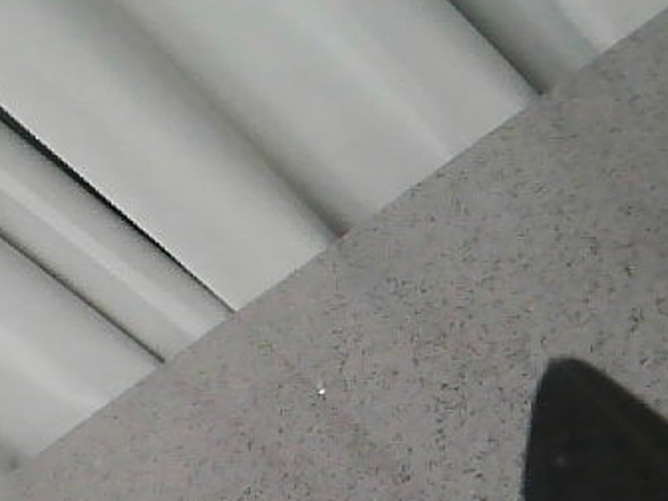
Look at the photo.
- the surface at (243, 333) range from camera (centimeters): 68.8
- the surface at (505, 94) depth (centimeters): 63.3
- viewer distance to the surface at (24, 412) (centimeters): 79.2
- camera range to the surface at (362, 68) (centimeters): 62.2
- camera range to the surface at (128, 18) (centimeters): 62.6
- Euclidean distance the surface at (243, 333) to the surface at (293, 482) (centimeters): 17.2
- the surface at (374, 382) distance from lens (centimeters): 54.5
